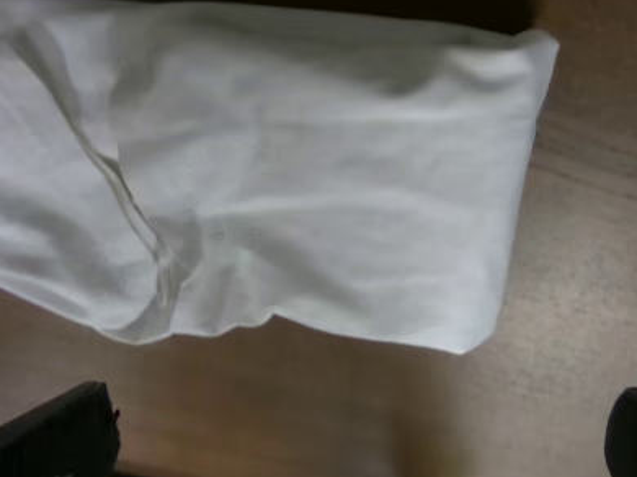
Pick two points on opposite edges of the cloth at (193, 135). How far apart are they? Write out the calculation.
Actual span ~ 15.3 cm
Endpoints: (184, 331), (200, 4)
Span in pixels = sqrt((200 - 184)**2 + (331 - 4)**2) = 327 px
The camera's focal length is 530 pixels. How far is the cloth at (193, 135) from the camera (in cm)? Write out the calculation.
Depth = focal length * actual span / span in pixels = 530 * 15.3 / 327 = 24.8 cm
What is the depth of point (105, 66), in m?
0.243
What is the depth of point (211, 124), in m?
0.214
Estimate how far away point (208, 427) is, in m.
0.365
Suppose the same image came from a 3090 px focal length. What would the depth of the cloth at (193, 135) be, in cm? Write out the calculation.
Depth = focal length * actual span / span in pixels = 3090 * 15.3 / 327 = 144.6 cm
